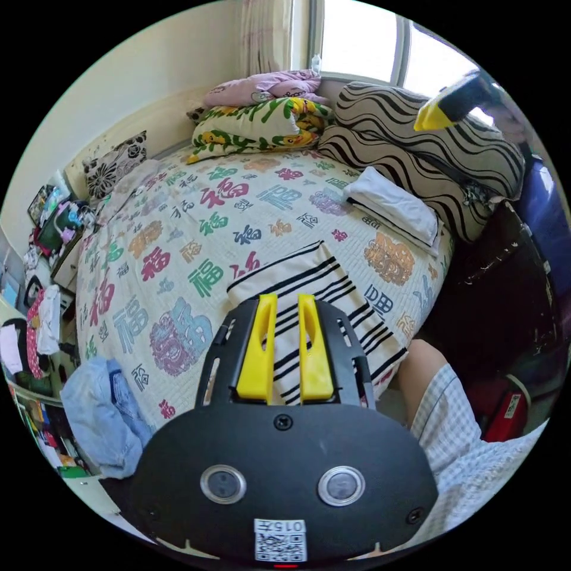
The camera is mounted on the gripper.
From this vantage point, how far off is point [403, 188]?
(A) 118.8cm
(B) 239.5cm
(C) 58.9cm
C
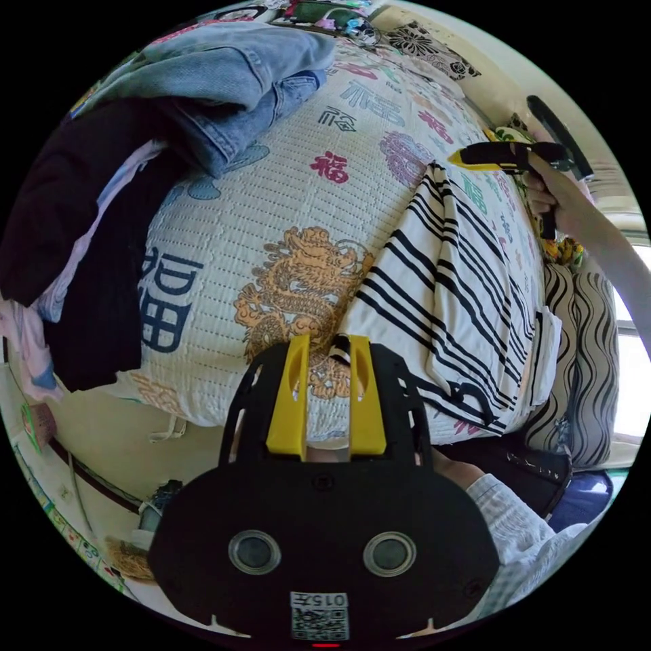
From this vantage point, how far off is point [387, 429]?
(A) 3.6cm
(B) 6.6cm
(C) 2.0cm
B
